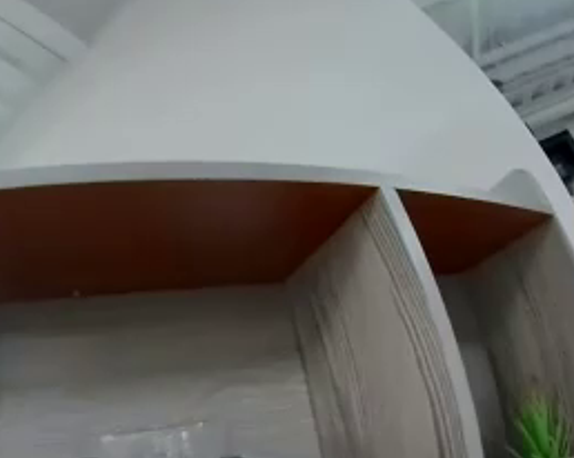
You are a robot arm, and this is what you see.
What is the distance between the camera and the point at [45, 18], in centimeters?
Roughly 110.8 centimeters.
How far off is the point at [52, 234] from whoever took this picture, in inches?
Roughly 5.8 inches.
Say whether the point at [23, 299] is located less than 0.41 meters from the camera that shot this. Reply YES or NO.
YES.
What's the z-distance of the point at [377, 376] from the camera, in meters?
Roughly 0.199 meters.
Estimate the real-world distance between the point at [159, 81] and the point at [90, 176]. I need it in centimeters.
Roughly 95.7 centimeters.
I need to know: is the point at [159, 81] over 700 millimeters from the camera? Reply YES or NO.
YES.
